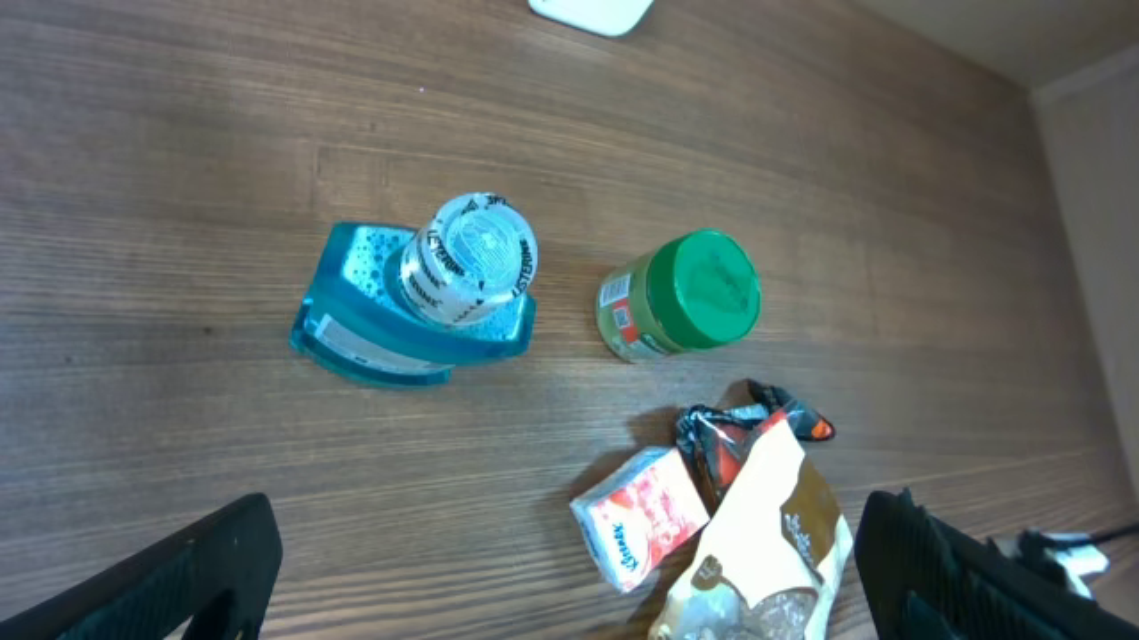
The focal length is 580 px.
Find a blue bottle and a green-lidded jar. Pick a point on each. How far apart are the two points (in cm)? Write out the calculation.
Blue bottle: at (417, 308), depth ≈ 16.7 cm
Green-lidded jar: at (682, 296), depth ≈ 30.8 cm
Offset in the image plane ≈ 10.4 cm
Depth offset = 30.8 - 16.7 = 14.1 cm
Distance = √(offset in the image plane² + depth offset²) = √(10.4² + 14.1²) = 17.5 cm
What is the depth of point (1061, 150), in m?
0.821
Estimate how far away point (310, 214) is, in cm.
30.4
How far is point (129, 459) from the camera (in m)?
0.246
